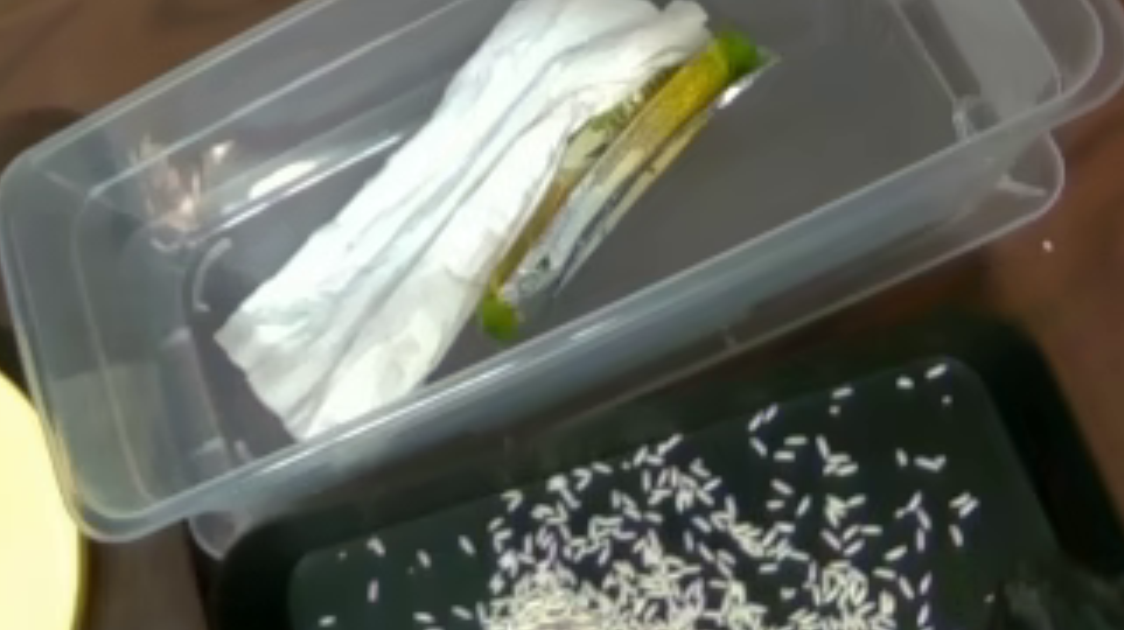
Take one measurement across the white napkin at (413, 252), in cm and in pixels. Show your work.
Physical size ~ 19.4 cm
Opposite edges: (274, 406), (641, 2)
Apparent size = sqrt((641 - 274)**2 + (406 - 2)**2) = 546 px
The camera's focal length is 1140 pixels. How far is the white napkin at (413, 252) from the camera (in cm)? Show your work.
Distance from the camera = focal length * physical size / apparent size = 1140 * 19.4 / 546 = 40.5 cm
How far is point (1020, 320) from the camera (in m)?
0.364
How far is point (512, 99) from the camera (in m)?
0.391
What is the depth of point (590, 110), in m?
0.388
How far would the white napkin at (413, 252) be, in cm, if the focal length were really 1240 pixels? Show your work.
Distance from the camera = focal length * physical size / apparent size = 1240 * 19.4 / 546 = 44.1 cm
